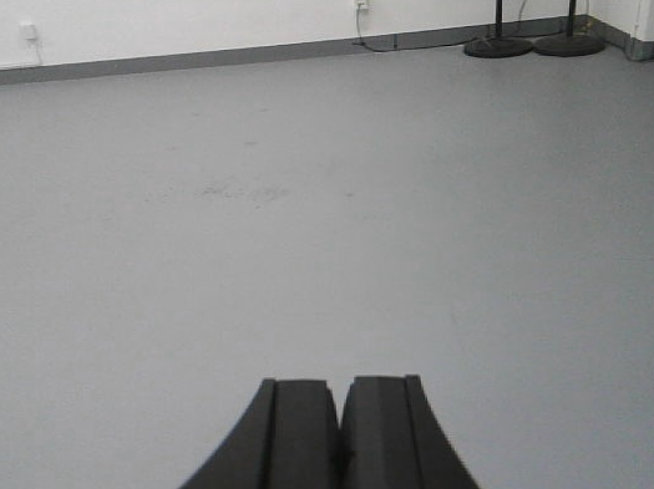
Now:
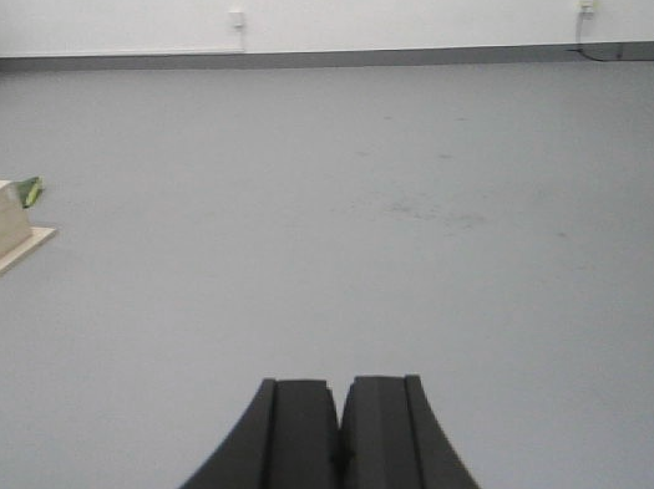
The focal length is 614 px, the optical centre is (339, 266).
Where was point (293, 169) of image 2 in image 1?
[105, 169]
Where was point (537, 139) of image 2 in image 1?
[328, 120]
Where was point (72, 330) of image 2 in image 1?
out of view
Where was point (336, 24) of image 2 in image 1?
[135, 31]
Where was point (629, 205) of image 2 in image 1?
[401, 164]
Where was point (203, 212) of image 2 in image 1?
[14, 217]
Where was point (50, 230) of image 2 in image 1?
out of view
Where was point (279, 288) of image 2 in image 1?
[100, 271]
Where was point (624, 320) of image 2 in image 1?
[397, 249]
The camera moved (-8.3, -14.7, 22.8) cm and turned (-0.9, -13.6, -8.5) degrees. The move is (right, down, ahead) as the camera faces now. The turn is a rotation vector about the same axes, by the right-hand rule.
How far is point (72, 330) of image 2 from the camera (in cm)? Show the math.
Same point in image 1: out of view, so can't triangulate
Estimated depth ≈ 166.1 cm
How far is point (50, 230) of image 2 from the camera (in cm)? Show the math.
Same point in image 1: out of view, so can't triangulate
Estimated depth ≈ 217.4 cm
